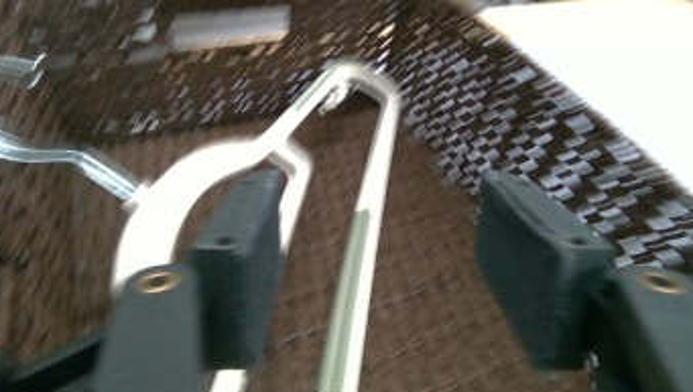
The spot at (610, 348) is at a depth of 0.07 m.
From the look of it, the spot at (450, 181) is 0.33 m from the camera.
Straight-line distance, the spot at (379, 110) to the spot at (244, 206): 0.30 m.
Between the spot at (181, 116) and the spot at (33, 137), the distance is 0.11 m.
The spot at (244, 206) sits 0.09 m from the camera.
Looking at the spot at (379, 110) and the spot at (181, 116), what sits nearer the lens is the spot at (181, 116).
The camera sees the spot at (285, 336) at a depth of 0.24 m.
